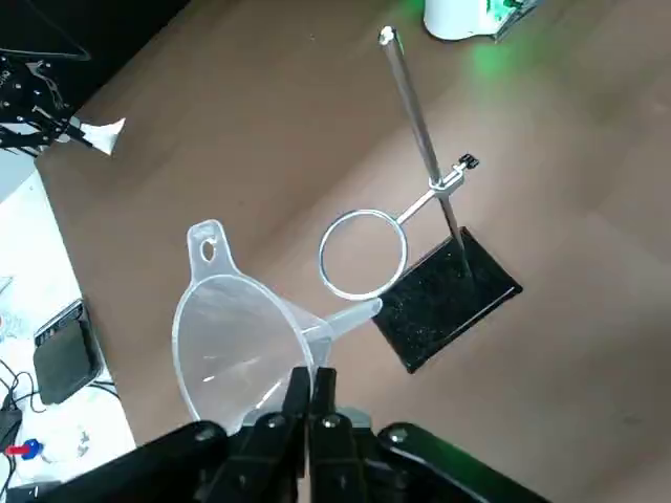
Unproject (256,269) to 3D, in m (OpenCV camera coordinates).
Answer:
(-0.154, 0.024, 0.777)

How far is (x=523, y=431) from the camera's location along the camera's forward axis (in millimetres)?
544

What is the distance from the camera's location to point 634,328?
20.95 inches

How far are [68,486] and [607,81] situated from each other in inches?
31.74

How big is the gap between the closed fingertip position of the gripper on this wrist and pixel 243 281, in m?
0.074

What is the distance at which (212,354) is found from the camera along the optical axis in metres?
0.209

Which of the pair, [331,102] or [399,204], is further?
[331,102]

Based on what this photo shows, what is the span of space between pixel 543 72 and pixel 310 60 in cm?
46.9

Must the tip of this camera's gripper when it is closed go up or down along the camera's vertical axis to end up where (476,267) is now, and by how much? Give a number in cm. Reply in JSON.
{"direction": "up", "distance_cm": 3.5}

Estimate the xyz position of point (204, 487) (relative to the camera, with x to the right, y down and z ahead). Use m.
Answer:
(-0.025, 0.044, 0.076)

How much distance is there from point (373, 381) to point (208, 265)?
0.497 m

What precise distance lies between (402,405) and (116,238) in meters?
0.746

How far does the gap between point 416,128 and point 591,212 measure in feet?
1.517

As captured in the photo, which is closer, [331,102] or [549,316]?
[549,316]

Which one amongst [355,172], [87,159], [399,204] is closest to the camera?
[399,204]

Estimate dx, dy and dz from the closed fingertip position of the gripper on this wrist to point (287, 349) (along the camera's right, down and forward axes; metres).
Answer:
(-0.019, 0.001, 0.070)

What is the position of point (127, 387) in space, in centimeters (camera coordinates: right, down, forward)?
(-42.1, 26.0, 80.9)

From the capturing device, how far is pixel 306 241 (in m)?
0.755

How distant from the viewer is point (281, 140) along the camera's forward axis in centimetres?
84.7

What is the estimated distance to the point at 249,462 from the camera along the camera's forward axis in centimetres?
8.5

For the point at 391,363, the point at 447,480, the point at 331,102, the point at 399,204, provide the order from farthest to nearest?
1. the point at 331,102
2. the point at 399,204
3. the point at 391,363
4. the point at 447,480

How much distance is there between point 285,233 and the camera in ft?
2.548

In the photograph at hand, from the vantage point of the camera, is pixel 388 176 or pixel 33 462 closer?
pixel 388 176

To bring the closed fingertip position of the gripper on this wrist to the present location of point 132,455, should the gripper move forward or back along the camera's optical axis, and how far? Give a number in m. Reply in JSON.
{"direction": "back", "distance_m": 0.061}

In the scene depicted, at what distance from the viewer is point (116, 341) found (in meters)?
0.853

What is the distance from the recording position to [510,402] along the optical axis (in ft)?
1.837

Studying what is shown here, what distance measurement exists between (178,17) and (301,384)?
1275 mm
